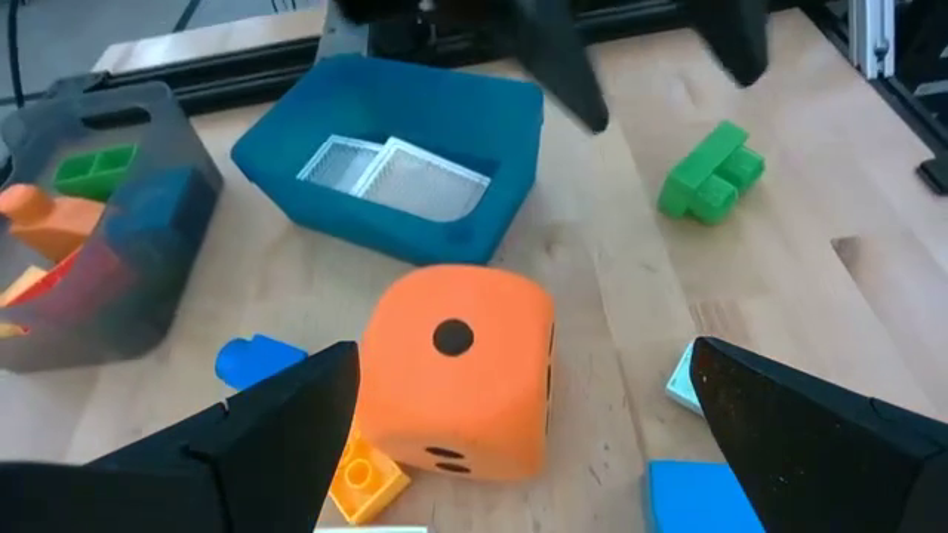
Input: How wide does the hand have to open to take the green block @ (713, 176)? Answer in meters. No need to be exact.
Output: 0.04 meters
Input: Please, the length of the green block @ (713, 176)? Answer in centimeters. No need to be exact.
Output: 6 centimeters
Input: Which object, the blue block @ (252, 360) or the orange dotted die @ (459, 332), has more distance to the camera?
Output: The blue block
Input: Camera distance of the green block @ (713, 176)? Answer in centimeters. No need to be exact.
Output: 29 centimeters
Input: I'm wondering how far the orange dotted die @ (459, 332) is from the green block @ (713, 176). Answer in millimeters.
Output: 198 millimeters
